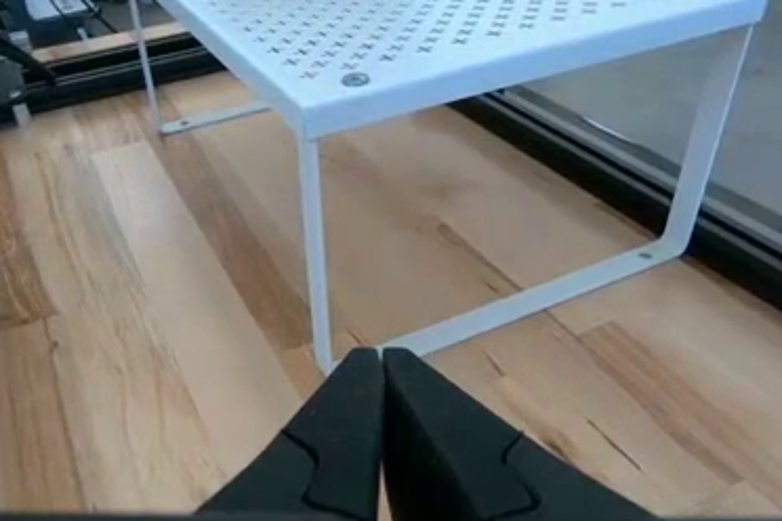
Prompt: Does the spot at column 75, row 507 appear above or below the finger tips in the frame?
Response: below

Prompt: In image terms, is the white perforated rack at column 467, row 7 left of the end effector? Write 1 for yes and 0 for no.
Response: 0

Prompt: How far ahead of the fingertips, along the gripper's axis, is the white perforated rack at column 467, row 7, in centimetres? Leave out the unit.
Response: 22.6

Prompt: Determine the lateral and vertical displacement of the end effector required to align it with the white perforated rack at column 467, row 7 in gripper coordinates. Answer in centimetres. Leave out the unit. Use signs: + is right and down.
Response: [5.5, -5.4]

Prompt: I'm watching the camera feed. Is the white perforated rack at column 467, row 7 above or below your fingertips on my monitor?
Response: above

